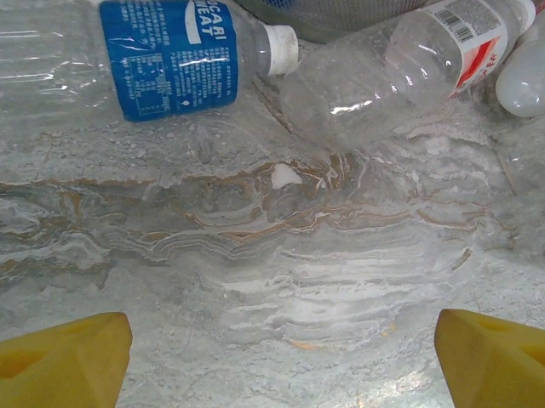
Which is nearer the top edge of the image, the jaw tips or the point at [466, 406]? The jaw tips.
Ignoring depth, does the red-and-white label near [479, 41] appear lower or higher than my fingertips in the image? Higher.
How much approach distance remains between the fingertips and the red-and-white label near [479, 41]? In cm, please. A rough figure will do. 18 cm.
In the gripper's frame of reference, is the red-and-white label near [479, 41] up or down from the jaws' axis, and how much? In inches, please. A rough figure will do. Up by 3 in.
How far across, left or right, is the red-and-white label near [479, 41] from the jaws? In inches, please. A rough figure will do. Right by 5 in.
